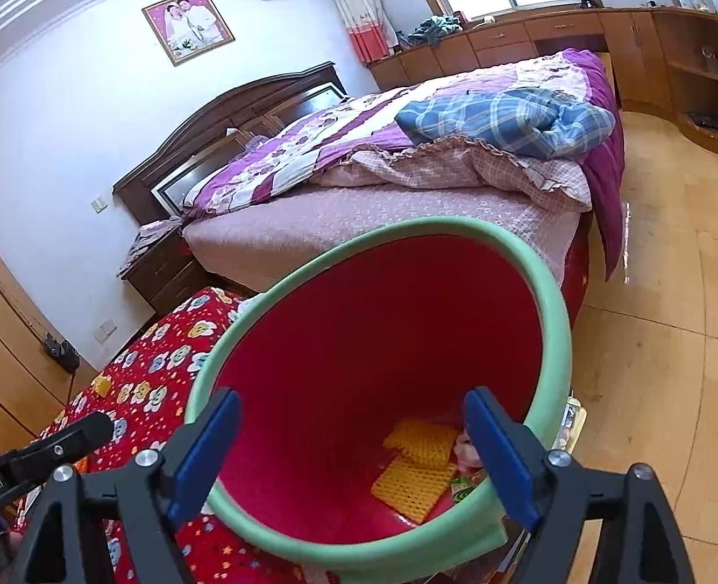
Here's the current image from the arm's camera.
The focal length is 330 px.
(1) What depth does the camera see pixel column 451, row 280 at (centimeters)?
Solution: 25.3 centimetres
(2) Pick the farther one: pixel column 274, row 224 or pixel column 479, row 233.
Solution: pixel column 274, row 224
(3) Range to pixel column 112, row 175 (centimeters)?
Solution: 160.6 centimetres
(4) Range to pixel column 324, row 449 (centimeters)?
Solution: 31.2 centimetres
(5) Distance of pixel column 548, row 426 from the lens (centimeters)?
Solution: 10.7 centimetres
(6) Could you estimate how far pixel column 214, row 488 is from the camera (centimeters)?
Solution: 14.4 centimetres
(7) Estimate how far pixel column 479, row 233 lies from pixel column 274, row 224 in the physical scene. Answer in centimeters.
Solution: 79.2 centimetres
